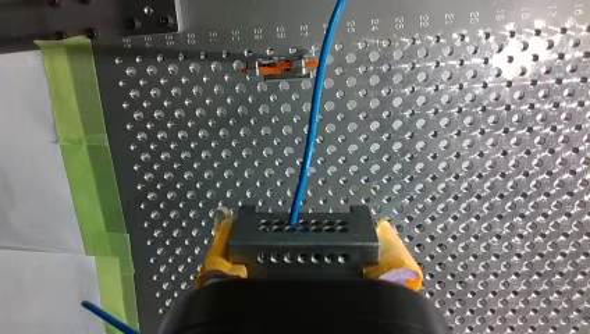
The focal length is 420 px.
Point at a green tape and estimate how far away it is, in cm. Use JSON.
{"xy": [68, 57], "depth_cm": 38.7}
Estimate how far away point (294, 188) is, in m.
0.40
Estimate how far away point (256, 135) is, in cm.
39.0
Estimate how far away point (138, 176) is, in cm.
41.3
